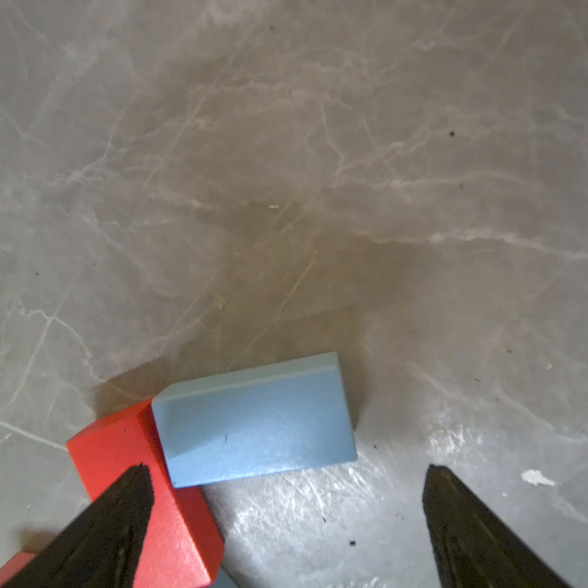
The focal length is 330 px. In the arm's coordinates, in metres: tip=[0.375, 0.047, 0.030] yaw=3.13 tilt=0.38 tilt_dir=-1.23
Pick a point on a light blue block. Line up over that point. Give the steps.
Light blue block: at (253, 423)
Going straight down, the gripper lands at: (286, 467)
Offset right in the image ≈ -0.010 m
Offset up in the image ≈ 0.013 m
Image right, in the arm's axes = (cos(yaw), sin(yaw)) = (cos(3.13), sin(3.13)) = (-1.000, 0.012)
Image up, in the arm's axes = (-sin(yaw), cos(yaw)) = (-0.012, -1.000)
Move = offset right × image right + offset up × image up = -0.010 × (-1.000, 0.012) + 0.013 × (-0.012, -1.000) = (0.010, -0.013) m
Goal = tip + move = (0.375, 0.047) + (0.010, -0.013) = (0.385, 0.034) m
Distance to move = √(0.010² + (-0.013)²) = 0.016 m
Lined up already (within 0.02 m)? 0.016 < 0.02, so yes
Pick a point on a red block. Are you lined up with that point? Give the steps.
Red block: at (167, 534)
Going straight down, the gripper lands at: (286, 467)
Offset right in the image ≈ -0.040 m
Offset up in the image ≈ -0.025 m
Image right, in the arm's axes = (cos(yaw), sin(yaw)) = (cos(3.13), sin(3.13)) = (-1.000, 0.012)
Image up, in the arm's axes = (-sin(yaw), cos(yaw)) = (-0.012, -1.000)
Move = offset right × image right + offset up × image up = -0.040 × (-1.000, 0.012) + (-0.025) × (-0.012, -1.000) = (0.040, 0.025) m
Goal = tip + move = (0.375, 0.047) + (0.040, 0.025) = (0.415, 0.072) m
Distance to move = √(0.040² + 0.025²) = 0.047 m
Lined up (within 0.02 m)? 0.047 ≥ 0.02, so no
